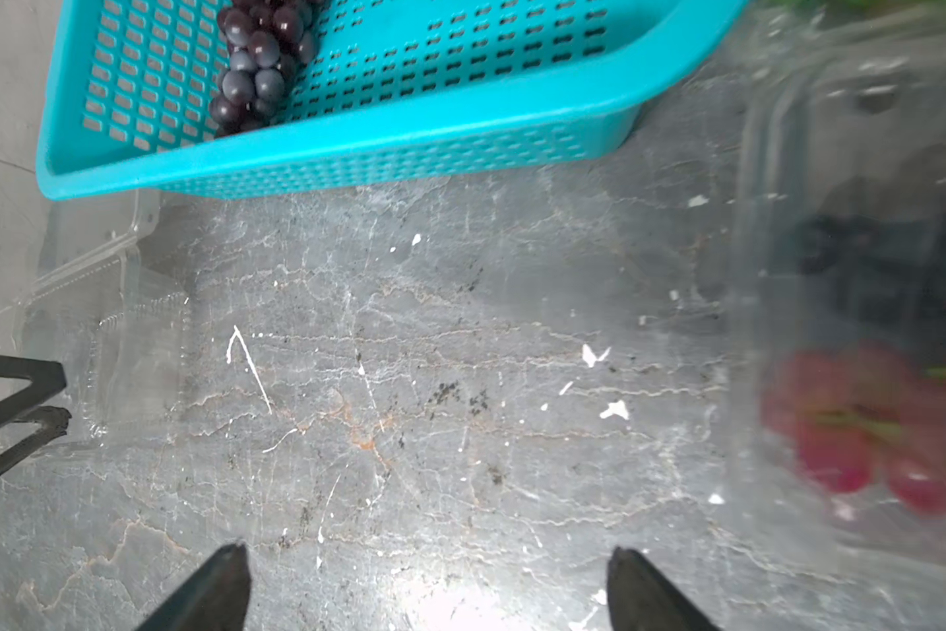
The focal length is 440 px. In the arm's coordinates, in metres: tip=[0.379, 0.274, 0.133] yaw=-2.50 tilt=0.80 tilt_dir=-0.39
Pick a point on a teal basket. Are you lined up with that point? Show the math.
Teal basket: at (373, 137)
Spot straight below the gripper: (562, 486)
Error right in the image ≈ -0.030 m
Error up in the image ≈ 0.110 m
Image right, in the arm's axes = (cos(yaw), sin(yaw)) = (cos(-2.50), sin(-2.50)) = (-0.801, -0.598)
Image up, in the arm's axes = (-sin(yaw), cos(yaw)) = (0.598, -0.801)
Move = error right × image right + error up × image up = -0.030 × (-0.801, -0.598) + 0.110 × (0.598, -0.801) = (0.090, -0.070) m
New position = tip + move = (0.379, 0.274) + (0.090, -0.070) = (0.469, 0.204) m
Length of the move = √(0.090² + (-0.070)²) = 0.114 m
Lined up (within 0.02 m)? 0.114 ≥ 0.02, so no
